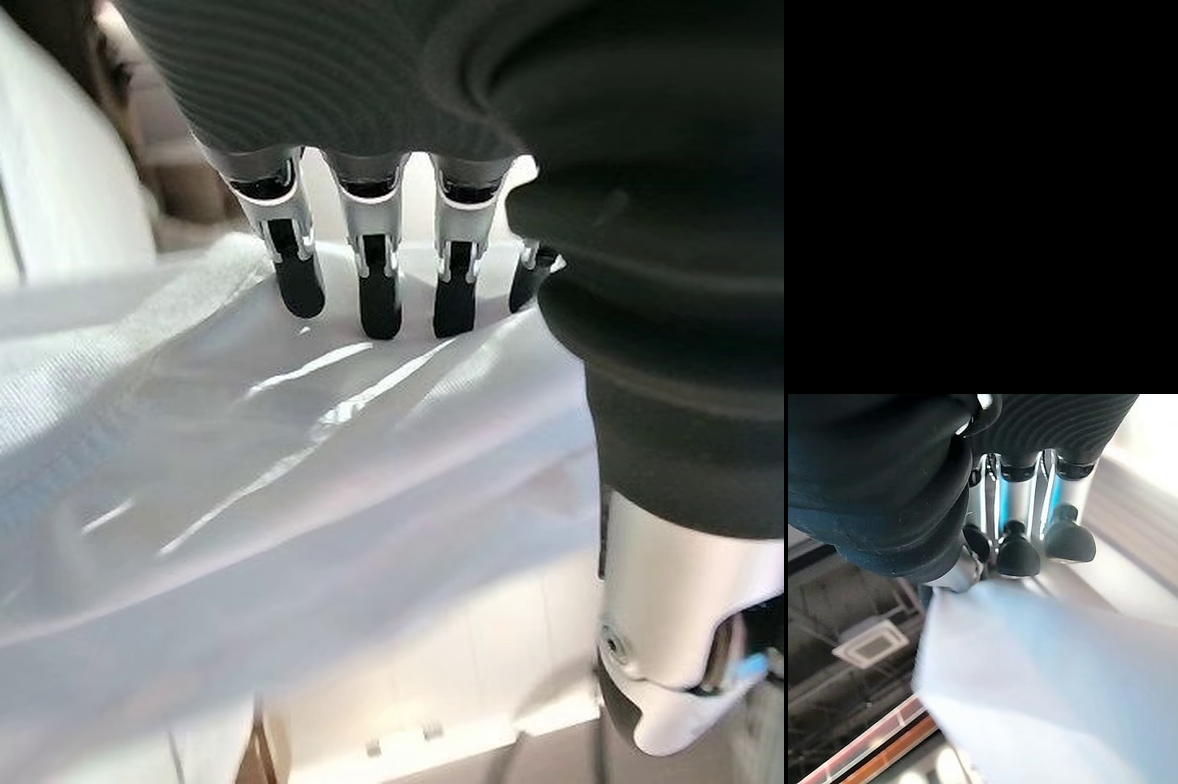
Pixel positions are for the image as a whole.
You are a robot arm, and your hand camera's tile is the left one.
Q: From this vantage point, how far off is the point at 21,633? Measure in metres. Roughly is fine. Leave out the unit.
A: 0.13
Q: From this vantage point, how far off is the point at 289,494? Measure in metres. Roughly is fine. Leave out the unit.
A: 0.14
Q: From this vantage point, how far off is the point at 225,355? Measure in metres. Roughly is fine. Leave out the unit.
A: 0.15
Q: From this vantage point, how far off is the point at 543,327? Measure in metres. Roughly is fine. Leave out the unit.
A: 0.14
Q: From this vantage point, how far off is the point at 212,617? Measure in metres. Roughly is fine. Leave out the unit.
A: 0.15
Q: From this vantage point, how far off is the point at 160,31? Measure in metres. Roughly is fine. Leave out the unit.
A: 0.06
